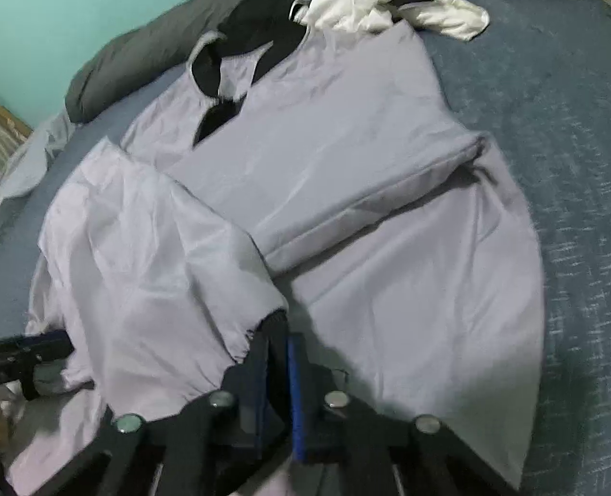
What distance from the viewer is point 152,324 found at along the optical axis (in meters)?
0.139

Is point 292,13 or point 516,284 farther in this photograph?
point 292,13

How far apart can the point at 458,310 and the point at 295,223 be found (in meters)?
0.091

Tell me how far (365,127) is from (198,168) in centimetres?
13.8

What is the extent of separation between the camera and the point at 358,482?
0.047 m

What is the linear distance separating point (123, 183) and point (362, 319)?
0.215 meters

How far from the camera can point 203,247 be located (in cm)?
15.0

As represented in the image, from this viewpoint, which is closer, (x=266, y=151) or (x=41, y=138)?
(x=266, y=151)

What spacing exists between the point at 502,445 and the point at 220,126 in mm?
333

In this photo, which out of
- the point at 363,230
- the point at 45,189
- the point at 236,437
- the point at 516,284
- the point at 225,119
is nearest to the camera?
the point at 236,437

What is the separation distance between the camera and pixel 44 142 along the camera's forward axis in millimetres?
791

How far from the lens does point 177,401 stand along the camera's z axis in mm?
129

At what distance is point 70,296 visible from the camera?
0.175 meters

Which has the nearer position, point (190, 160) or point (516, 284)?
point (516, 284)

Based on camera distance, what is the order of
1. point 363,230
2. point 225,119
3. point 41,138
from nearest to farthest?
point 363,230, point 225,119, point 41,138

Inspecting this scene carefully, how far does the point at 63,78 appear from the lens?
2.886ft

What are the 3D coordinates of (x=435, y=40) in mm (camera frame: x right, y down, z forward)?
(162, -250, 268)

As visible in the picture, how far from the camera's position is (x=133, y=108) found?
56.8cm

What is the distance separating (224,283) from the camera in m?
0.134

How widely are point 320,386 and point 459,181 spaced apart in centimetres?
13.2

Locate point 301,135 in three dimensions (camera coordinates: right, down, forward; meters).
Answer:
(-0.001, -0.081, 0.205)

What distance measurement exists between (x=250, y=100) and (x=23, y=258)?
0.551 meters

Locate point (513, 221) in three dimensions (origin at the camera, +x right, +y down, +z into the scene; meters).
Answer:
(0.101, -0.014, 0.118)
